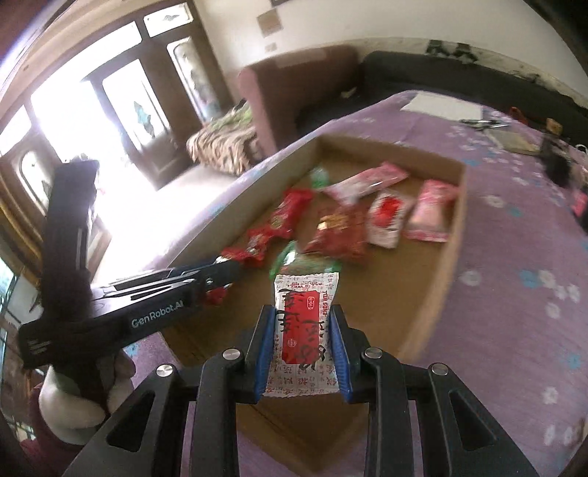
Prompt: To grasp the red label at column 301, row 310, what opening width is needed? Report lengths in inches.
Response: That'd be about 0.7 in.

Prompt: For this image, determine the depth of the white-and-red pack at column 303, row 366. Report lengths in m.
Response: Close to 0.105 m.

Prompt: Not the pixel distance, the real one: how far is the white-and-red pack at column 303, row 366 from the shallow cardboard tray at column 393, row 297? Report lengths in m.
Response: That's roughly 0.091 m.

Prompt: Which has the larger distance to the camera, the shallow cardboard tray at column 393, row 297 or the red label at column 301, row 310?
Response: The more distant is the shallow cardboard tray.

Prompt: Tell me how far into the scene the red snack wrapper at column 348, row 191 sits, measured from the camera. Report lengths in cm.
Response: It's roughly 22.2 cm from the lens.

